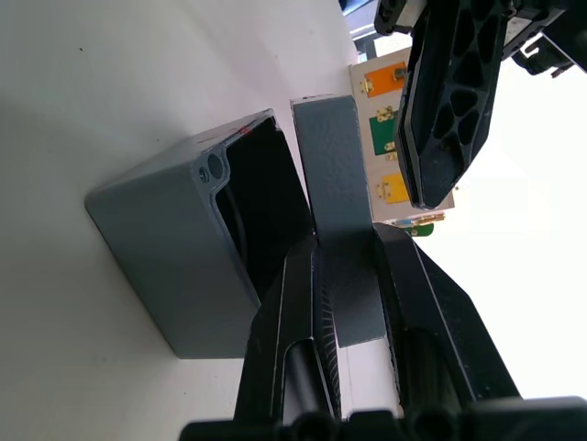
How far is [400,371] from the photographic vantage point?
0.06 meters

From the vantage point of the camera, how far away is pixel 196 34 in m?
0.18

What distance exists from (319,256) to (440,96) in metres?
0.08

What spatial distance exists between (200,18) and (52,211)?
139mm

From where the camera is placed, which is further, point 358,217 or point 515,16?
point 515,16

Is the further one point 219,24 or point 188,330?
point 219,24

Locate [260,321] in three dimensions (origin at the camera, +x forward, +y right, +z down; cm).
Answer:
(6.9, -0.7, 2.0)

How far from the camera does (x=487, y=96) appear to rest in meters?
0.12

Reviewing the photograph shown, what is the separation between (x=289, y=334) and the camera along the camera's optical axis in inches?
2.53

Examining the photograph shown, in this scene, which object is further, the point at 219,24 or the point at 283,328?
the point at 219,24

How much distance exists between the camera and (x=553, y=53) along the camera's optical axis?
0.504ft

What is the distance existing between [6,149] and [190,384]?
0.09 metres

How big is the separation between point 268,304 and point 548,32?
0.15 m

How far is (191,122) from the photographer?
0.531 ft

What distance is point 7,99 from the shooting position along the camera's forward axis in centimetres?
8.7

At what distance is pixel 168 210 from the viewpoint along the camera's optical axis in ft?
0.32

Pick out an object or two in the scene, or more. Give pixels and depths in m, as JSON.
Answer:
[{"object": "lid", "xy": [337, 197], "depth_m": 0.092}, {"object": "box", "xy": [188, 252], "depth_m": 0.102}]

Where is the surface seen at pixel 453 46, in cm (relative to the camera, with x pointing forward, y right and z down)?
(12.5, 5.6, -6.1)
